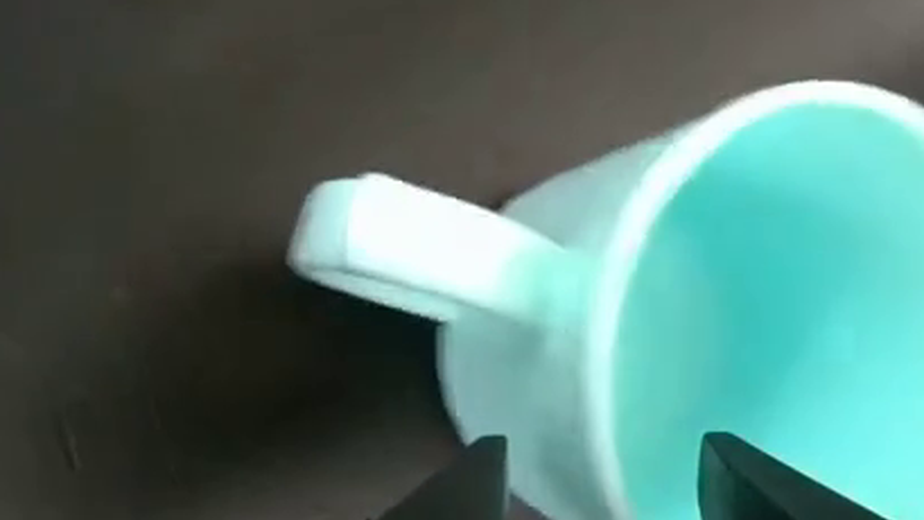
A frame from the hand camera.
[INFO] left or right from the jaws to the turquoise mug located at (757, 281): right
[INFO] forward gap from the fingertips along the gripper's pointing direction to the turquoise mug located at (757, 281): 69 mm
